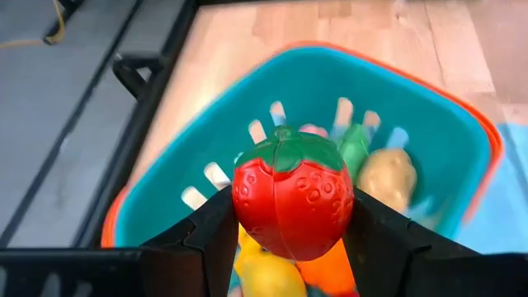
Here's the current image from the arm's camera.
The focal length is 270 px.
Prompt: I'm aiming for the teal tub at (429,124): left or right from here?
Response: right

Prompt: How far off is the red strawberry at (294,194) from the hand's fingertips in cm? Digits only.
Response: 3.1

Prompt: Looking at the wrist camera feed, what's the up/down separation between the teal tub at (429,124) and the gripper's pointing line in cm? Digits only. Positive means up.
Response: +1.0

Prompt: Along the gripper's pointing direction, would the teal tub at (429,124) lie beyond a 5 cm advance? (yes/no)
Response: yes

